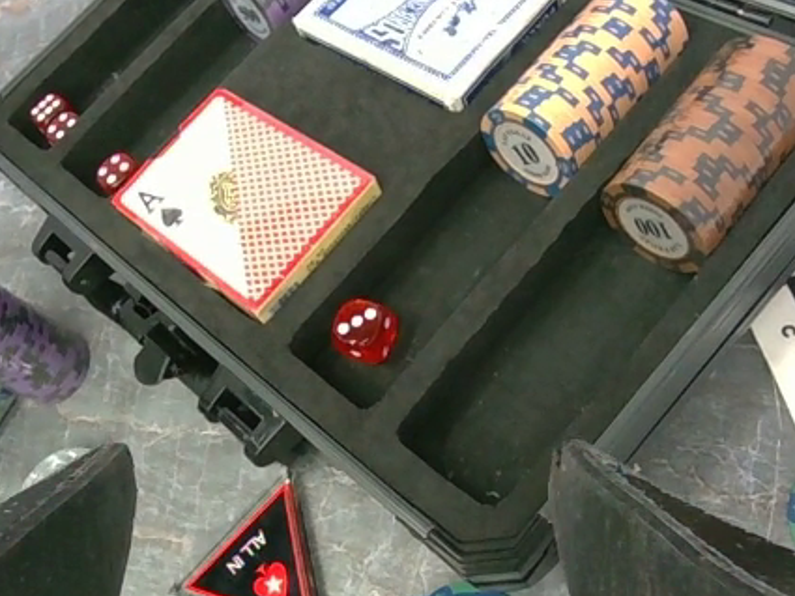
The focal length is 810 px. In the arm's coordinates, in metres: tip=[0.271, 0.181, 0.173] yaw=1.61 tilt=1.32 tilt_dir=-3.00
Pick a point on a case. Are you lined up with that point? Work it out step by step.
Case: pixel (565, 335)
Spot straight below the gripper: (461, 551)
Gap right in the image: about 0.034 m
Gap up in the image: about 0.076 m
Image right, in the arm's axes = (cos(yaw), sin(yaw)) = (cos(1.61), sin(1.61)) = (-0.039, 0.999)
Image up, in the arm's axes = (-sin(yaw), cos(yaw)) = (-0.999, -0.039)
Move = gap right * image right + gap up * image up = 0.034 * (-0.039, 0.999) + 0.076 * (-0.999, -0.039) = (-0.077, 0.031) m
Goal = tip + move = (0.271, 0.181) + (-0.077, 0.031) = (0.194, 0.212) m
Length of the move = sqrt((-0.077)^2 + 0.031^2) = 0.083 m
Lined up (within 0.02 m)? 0.083 >= 0.02, so no
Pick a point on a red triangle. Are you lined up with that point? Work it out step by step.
Red triangle: pixel (251, 578)
Spot straight below the gripper: (461, 551)
Gap right in the image: about -0.097 m
Gap up in the image: about 0.007 m (as if seen from straight overhead; perspective puts the point's pixel below the landing spot)
Image right, in the arm's axes = (cos(yaw), sin(yaw)) = (cos(1.61), sin(1.61)) = (-0.039, 0.999)
Image up, in the arm's axes = (-sin(yaw), cos(yaw)) = (-0.999, -0.039)
Move = gap right * image right + gap up * image up = -0.097 * (-0.039, 0.999) + 0.007 * (-0.999, -0.039) = (-0.003, -0.097) m
Goal = tip + move = (0.271, 0.181) + (-0.003, -0.097) = (0.268, 0.084) m
Length of the move = sqrt((-0.003)^2 + (-0.097)^2) = 0.097 m
Lined up (within 0.02 m)? 0.097 >= 0.02, so no
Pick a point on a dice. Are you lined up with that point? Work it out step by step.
Dice: pixel (361, 324)
Spot straight below the gripper: (461, 551)
Gap right in the image: about -0.032 m
Gap up in the image: about 0.080 m
Image right, in the arm's axes = (cos(yaw), sin(yaw)) = (cos(1.61), sin(1.61)) = (-0.039, 0.999)
Image up, in the arm's axes = (-sin(yaw), cos(yaw)) = (-0.999, -0.039)
Move = gap right * image right + gap up * image up = -0.032 * (-0.039, 0.999) + 0.080 * (-0.999, -0.039) = (-0.079, -0.035) m
Goal = tip + move = (0.271, 0.181) + (-0.079, -0.035) = (0.192, 0.146) m
Length of the move = sqrt((-0.079)^2 + (-0.035)^2) = 0.086 m
Lined up (within 0.02 m)? 0.086 >= 0.02, so no
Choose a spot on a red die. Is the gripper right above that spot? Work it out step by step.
Red die: pixel (64, 120)
Spot straight below the gripper: (461, 551)
Gap right in the image: about -0.176 m
Gap up in the image: about 0.209 m
Image right, in the arm's axes = (cos(yaw), sin(yaw)) = (cos(1.61), sin(1.61)) = (-0.039, 0.999)
Image up, in the arm's axes = (-sin(yaw), cos(yaw)) = (-0.999, -0.039)
Move = gap right * image right + gap up * image up = -0.176 * (-0.039, 0.999) + 0.209 * (-0.999, -0.039) = (-0.202, -0.184) m
Goal = tip + move = (0.271, 0.181) + (-0.202, -0.184) = (0.069, -0.003) m
Length of the move = sqrt((-0.202)^2 + (-0.184)^2) = 0.273 m
Lined up (within 0.02 m)? 0.273 >= 0.02, so no
